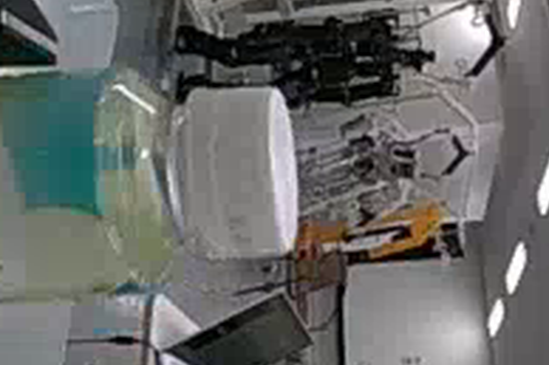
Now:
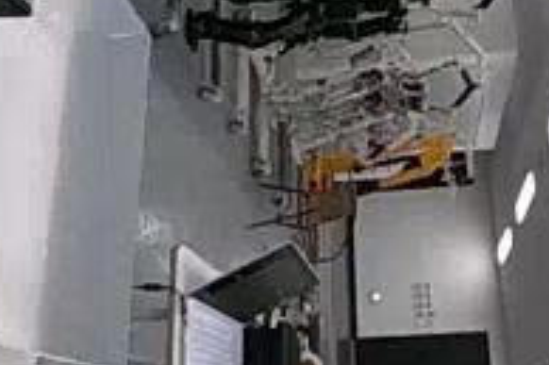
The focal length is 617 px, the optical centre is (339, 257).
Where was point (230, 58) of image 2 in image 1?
hidden
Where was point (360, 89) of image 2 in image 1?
[351, 155]
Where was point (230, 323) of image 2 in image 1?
out of view
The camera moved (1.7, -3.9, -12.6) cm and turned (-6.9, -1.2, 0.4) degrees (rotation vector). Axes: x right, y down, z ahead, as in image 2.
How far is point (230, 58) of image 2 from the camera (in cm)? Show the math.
Match in image 1: hidden, so can't triangulate
Estimated depth ≈ 404.8 cm
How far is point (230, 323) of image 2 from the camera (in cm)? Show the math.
Match in image 1: out of view, so can't triangulate
Estimated depth ≈ 142.3 cm
